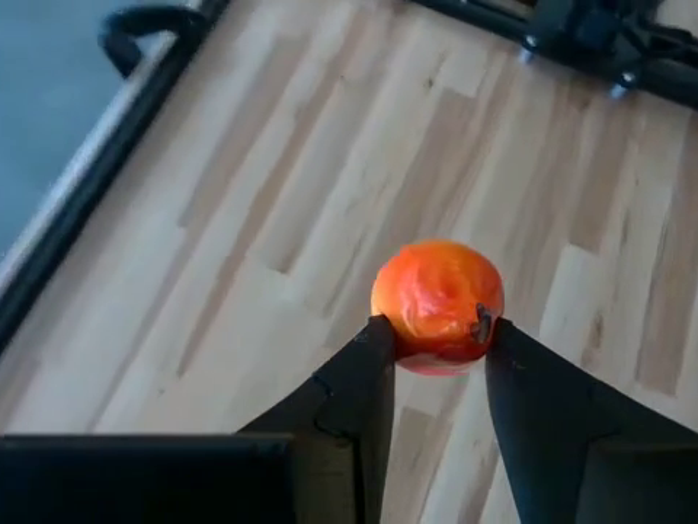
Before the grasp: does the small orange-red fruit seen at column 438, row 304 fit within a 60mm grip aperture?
Yes.

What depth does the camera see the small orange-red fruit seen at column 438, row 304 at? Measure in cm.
About 9.9cm.

